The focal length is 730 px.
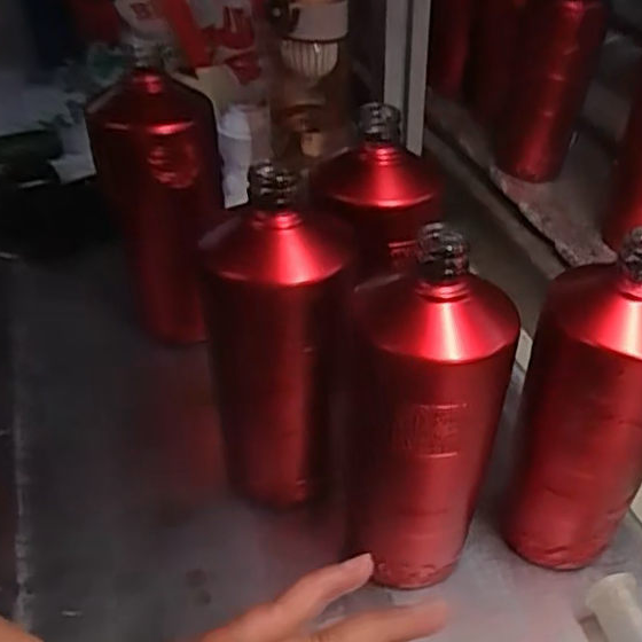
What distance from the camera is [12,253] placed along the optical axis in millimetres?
719

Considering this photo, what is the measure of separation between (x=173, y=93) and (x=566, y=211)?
1.418 feet

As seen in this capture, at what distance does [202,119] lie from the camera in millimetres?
528

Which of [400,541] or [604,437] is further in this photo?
[400,541]

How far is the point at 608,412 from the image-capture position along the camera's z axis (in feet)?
1.133

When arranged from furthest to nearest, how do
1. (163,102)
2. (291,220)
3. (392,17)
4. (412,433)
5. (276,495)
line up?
(392,17)
(163,102)
(276,495)
(291,220)
(412,433)

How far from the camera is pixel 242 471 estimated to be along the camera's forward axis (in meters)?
0.459

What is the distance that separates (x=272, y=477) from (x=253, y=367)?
0.085 meters

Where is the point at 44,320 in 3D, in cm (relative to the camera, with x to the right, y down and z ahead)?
(-22.5, 0.3, 64.9)

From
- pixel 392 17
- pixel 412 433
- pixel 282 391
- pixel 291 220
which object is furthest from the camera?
pixel 392 17

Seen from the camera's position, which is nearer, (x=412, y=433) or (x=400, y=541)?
(x=412, y=433)

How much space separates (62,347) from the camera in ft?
2.022

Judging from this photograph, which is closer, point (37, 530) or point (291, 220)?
point (291, 220)

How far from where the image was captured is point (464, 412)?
329mm

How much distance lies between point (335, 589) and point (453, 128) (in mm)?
797

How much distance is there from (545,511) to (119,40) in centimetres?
71.9

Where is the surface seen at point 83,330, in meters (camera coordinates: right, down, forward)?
(-0.190, 0.011, 0.632)

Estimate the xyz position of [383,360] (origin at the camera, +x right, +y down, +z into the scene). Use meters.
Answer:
(0.030, 0.019, 0.337)

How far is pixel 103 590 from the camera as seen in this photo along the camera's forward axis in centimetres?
42.9

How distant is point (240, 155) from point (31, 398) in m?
0.331

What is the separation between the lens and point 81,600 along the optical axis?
1.377 ft

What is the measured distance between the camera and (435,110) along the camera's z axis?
95.1 centimetres
